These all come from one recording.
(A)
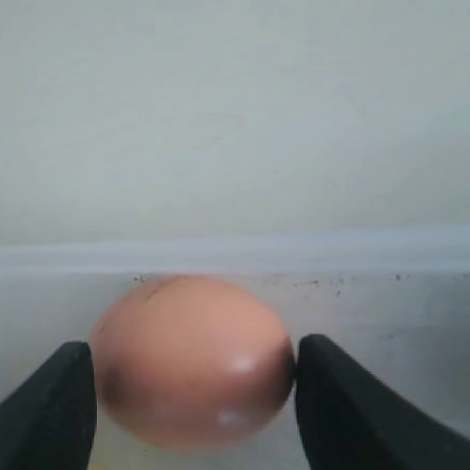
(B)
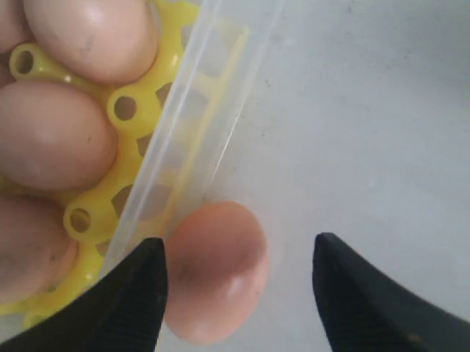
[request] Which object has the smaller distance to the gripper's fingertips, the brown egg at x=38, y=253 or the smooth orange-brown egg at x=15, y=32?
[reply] brown egg
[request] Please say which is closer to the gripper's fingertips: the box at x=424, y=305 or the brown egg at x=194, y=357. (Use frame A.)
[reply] brown egg
